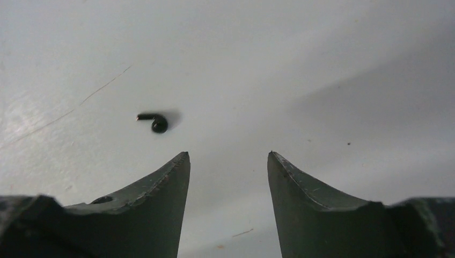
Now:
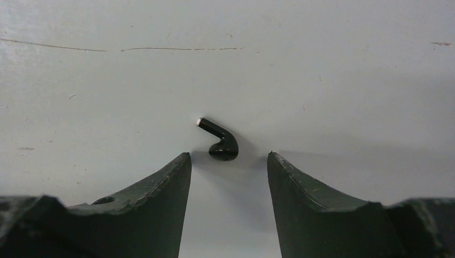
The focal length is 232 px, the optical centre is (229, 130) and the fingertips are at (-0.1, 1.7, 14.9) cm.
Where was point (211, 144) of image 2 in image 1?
[150, 126]
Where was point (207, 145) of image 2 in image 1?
[150, 128]
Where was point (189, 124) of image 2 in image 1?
[133, 123]
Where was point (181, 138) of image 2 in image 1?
[132, 135]
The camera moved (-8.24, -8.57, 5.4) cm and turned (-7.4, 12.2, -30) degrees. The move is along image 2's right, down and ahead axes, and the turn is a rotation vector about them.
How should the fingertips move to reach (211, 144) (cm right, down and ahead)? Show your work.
In image 1: (150, 126)
Lens distortion: small
With the camera's turn undone = (150, 126) rotated by (7.4, -12.2, 30) degrees = (112, 37)
Disparity in y = 37 − 144 = -107 px
Pixels from centre = 37 − 130 = -93 px
Depth = (focal length × move down − pixels from centre × move ahead) ÷ disparity = (232 × (-8.57) − (-93) × 5.4) ÷ (-107) = (-1988.24 − (-502.2)) ÷ (-107) = -1486.04 ÷ (-107) = 13.9 cm
Right of the camera = (x − centre x) × depth ÷ focal length = (211 − 229) × 13.9 ÷ 232 = -1.1 cm
Down from the camera = (y − centre y) × depth ÷ focal length = (144 − 130) × 13.9 ÷ 232 = 0.8 cm
From the fingertips = (right, down, depth) − fingertips = (-1.1, 0.8, 13.9) − (-0.1, 1.7, 14.9) = (-1.0, -0.9, -1.0) cm
Between the fingers? maybe
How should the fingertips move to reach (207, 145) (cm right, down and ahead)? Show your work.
In image 1: (150, 128)
Lens distortion: small
With the camera's turn undone = (150, 128) rotated by (7.4, -12.2, 30) degrees = (111, 39)
Disparity in y = 39 − 145 = -106 px
Pixels from centre = 39 − 130 = -91 px
Depth = (focal length × move down − pixels from centre × move ahead) ÷ disparity = (232 × (-8.57) − (-91) × 5.4) ÷ (-106) = (-1988.24 − (-491.4)) ÷ (-106) = -1496.84 ÷ (-106) = 14.1 cm
Right of the camera = (x − centre x) × depth ÷ focal length = (207 − 229) × 14.1 ÷ 232 = -1.3 cm
Down from the camera = (y − centre y) × depth ÷ focal length = (145 − 130) × 14.1 ÷ 232 = 0.9 cm
From the fingertips = (right, down, depth) − fingertips = (-1.3, 0.9, 14.1) − (-0.1, 1.7, 14.9) = (-1.2, -0.8, -0.8) cm
Between the fingers? maybe
